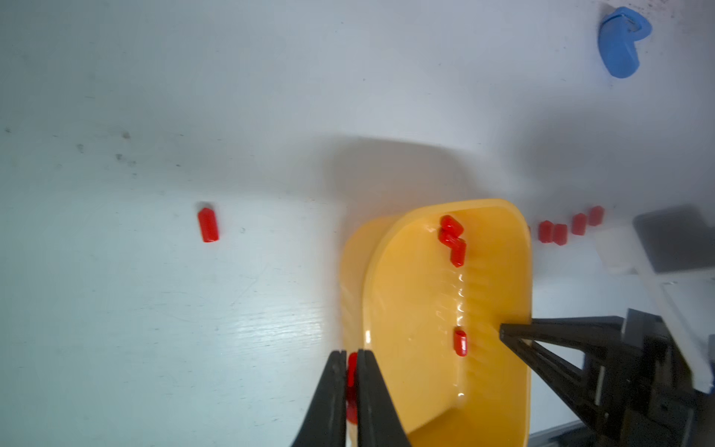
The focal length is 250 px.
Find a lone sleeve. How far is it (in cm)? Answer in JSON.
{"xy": [207, 226], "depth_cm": 18.5}
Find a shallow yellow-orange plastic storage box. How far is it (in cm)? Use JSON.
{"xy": [410, 302], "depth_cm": 24.5}
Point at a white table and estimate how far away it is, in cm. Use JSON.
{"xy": [155, 328], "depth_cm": 18.8}
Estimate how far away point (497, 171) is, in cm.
26.6
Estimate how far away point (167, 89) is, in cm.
17.8
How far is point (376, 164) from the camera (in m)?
0.227
